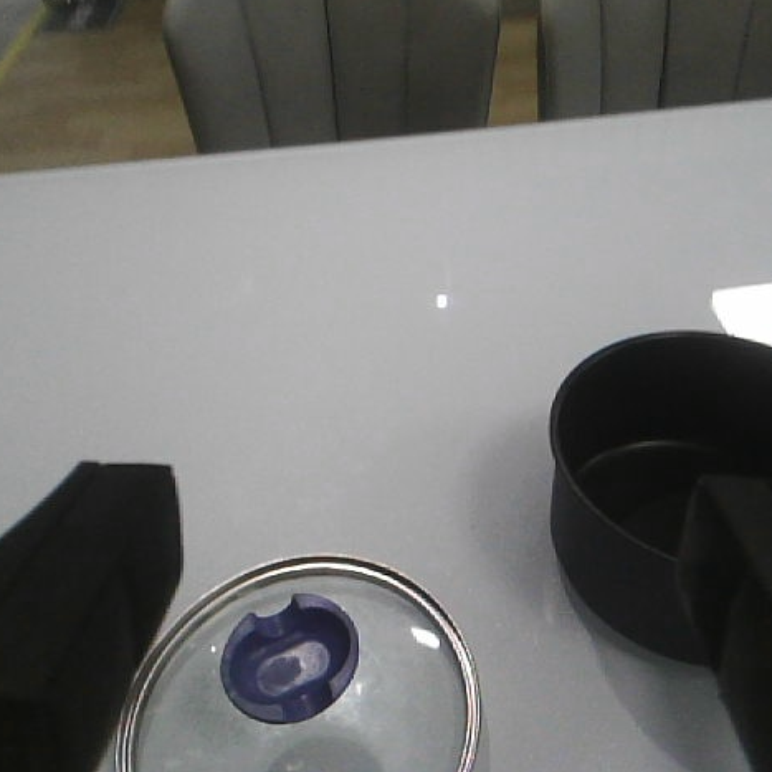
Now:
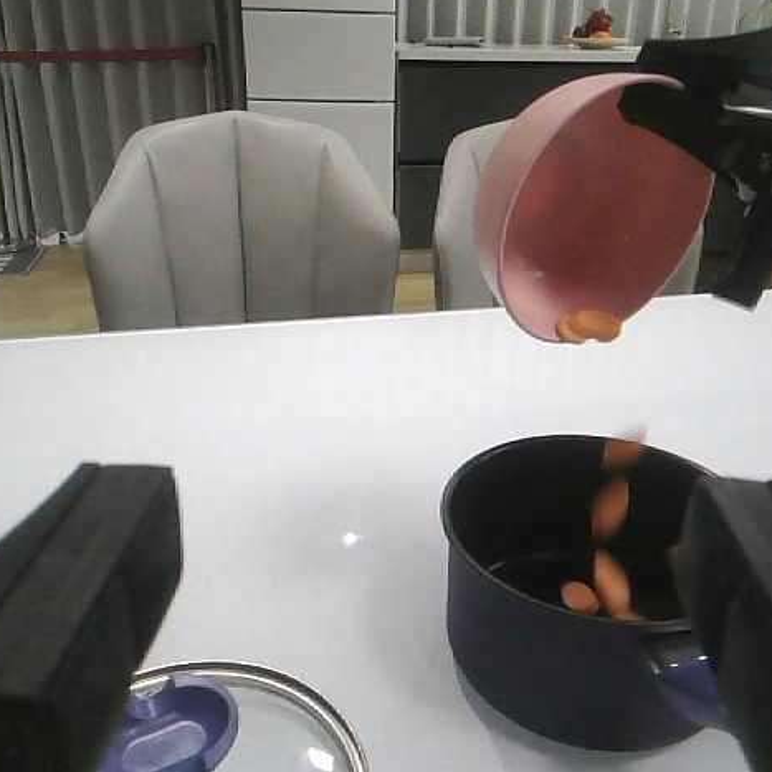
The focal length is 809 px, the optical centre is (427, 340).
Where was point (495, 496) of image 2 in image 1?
[604, 394]
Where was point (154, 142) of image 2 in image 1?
out of view
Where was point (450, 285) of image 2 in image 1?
[555, 76]
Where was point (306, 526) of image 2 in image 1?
[410, 399]
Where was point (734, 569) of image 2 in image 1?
on the gripper
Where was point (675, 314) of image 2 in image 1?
out of view
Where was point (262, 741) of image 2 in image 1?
[378, 633]
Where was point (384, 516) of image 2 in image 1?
[487, 390]
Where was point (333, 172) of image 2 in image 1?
out of view
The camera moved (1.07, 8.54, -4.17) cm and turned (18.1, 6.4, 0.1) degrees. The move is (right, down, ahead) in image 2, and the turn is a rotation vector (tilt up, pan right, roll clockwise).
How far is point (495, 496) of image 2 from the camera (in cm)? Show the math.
Same point in image 1: (604, 394)
Lens distortion: small
Corrected for the turn = (604, 394) rotated by (-18.1, -6.4, -0.1) degrees = (520, 662)
Shift in y = 662 - 496 = 166 px
Pixels from centre = 662 - 340 = 322 px
Depth = (focal length × move down - pixels from centre × move ahead) / shift = (809 × 8.54 - 322 × (-4.17)) / 166 = (6908.86 - (-1342.74)) / 166 = 8251.6 / 166 = 49.7 cm
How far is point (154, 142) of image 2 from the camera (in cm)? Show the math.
Same point in image 1: out of view, so can't triangulate
Depth by eye ≈ 129.1 cm
